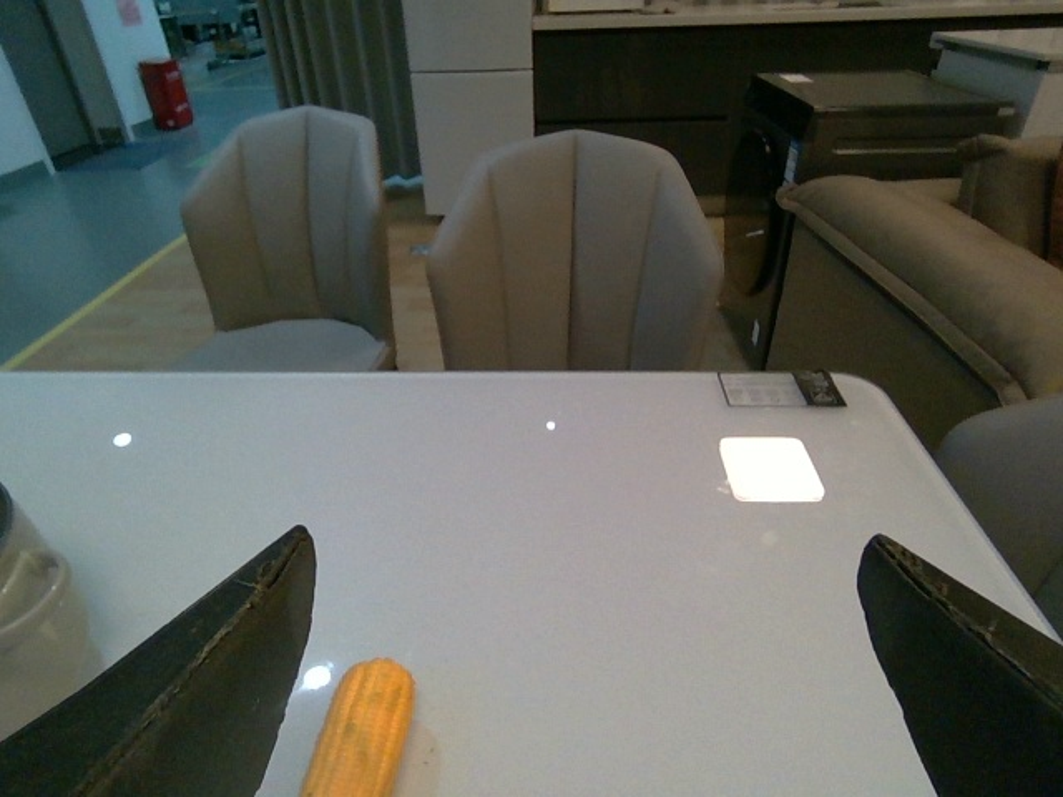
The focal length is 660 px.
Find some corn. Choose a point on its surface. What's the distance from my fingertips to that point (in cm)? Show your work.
Where the fingertips would meet: pixel (583, 554), depth ≈ 10.0 cm
Corn: pixel (359, 752), depth ≈ 36.8 cm
Ahead = object depth − fingertip depth = 36.8 − 10.0 = 26.8 cm
Right of the fingertips ≈ -10.5 cm
Down from the fingertips ≈ 17.2 cm
Distance = √(ahead² + right² + down²) = √(26.8² + (-10.5)² + 17.2²) = 33.5 cm
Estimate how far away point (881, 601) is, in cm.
9.4
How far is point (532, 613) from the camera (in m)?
0.518
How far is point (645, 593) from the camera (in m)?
0.538
